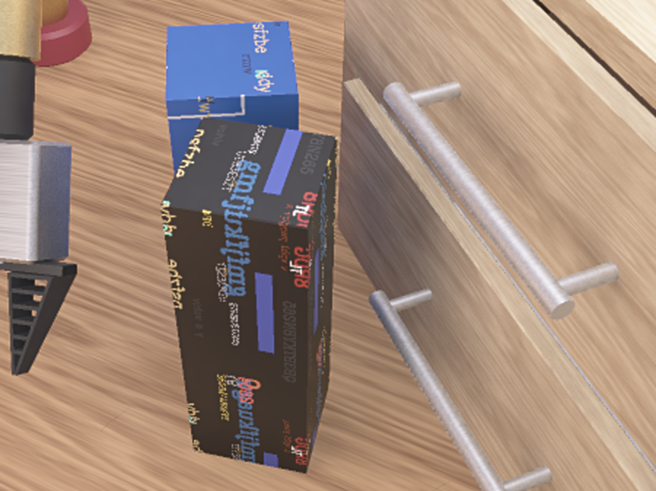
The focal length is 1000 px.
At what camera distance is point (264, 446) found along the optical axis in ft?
1.96

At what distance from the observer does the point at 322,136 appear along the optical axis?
1.650 ft

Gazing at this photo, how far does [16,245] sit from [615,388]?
0.975 ft

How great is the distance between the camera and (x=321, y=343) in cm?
57.6

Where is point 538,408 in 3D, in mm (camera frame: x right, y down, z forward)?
(105, 81, 505)

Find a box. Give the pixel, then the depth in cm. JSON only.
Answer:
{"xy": [254, 287], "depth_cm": 49.5}

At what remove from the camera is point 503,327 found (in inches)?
20.32

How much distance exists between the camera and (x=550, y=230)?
1.457ft

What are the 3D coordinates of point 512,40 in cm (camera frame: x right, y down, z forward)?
(7.9, -8.8, 42.8)

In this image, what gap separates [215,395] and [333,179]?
0.484 feet

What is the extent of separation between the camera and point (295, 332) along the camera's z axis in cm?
51.4

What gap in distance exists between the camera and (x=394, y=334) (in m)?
0.57

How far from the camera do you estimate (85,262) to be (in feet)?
2.38
